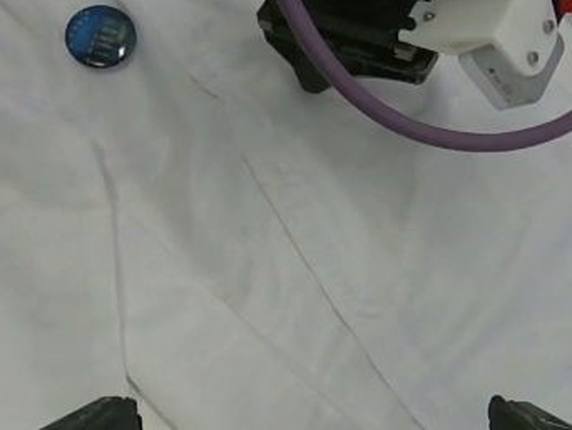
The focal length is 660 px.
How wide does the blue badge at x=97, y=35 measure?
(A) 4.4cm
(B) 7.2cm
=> A
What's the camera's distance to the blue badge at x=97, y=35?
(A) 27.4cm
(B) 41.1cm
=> B
